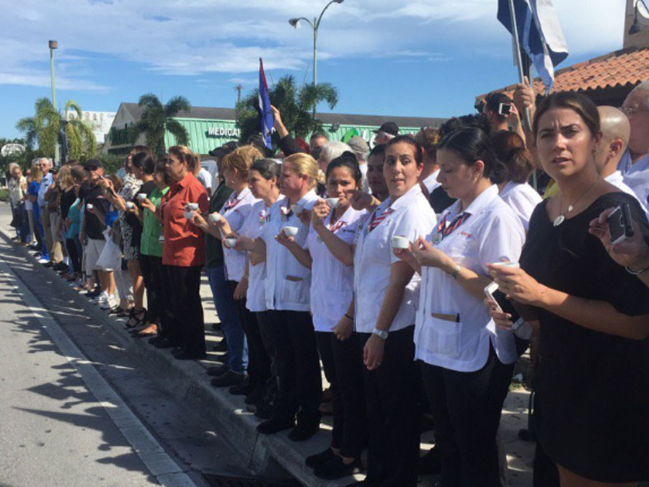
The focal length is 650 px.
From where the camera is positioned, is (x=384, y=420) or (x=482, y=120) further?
(x=482, y=120)

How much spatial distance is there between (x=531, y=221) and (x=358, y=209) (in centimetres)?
144

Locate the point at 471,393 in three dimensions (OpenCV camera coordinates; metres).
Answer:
(0.61, 0.62, 2.72)

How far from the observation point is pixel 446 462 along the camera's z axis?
2975mm

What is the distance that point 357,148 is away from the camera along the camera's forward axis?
22.3 ft

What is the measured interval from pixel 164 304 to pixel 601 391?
5.26 m

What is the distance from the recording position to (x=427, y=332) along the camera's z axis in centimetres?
285

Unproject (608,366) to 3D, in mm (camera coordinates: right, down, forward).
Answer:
(904, 390, 2098)

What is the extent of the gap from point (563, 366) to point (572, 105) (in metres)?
0.89

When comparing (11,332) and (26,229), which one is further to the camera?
(26,229)

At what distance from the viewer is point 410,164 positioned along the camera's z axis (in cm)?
341

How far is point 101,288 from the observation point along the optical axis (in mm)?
9465

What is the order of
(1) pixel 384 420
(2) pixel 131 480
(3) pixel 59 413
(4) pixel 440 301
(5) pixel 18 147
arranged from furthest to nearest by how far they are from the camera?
(5) pixel 18 147 → (3) pixel 59 413 → (2) pixel 131 480 → (1) pixel 384 420 → (4) pixel 440 301

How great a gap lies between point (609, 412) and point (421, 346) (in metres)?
0.93

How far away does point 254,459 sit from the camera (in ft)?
14.6

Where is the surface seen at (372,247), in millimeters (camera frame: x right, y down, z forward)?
(246, 22, 3358)

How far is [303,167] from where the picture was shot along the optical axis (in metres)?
4.19

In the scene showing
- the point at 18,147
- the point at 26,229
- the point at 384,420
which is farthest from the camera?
the point at 18,147

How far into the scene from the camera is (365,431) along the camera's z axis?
3915 mm

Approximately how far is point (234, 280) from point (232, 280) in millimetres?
28

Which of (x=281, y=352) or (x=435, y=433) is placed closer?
(x=435, y=433)

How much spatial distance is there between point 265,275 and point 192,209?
96 cm

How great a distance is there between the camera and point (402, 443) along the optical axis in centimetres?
339
